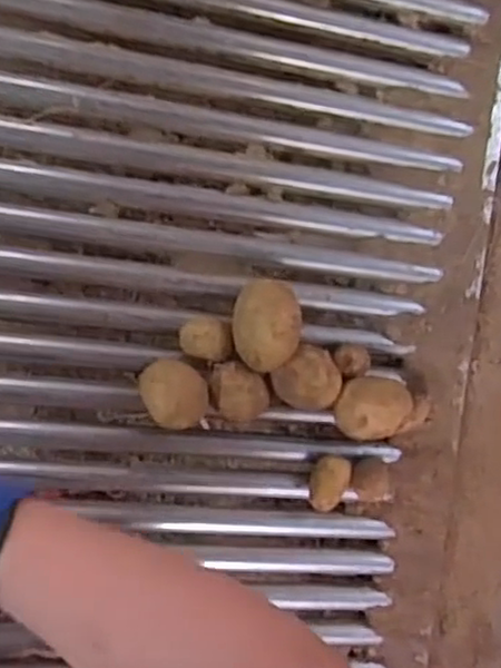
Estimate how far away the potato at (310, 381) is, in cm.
50.5
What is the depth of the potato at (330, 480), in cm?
52.6
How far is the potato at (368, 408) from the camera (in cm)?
51.5
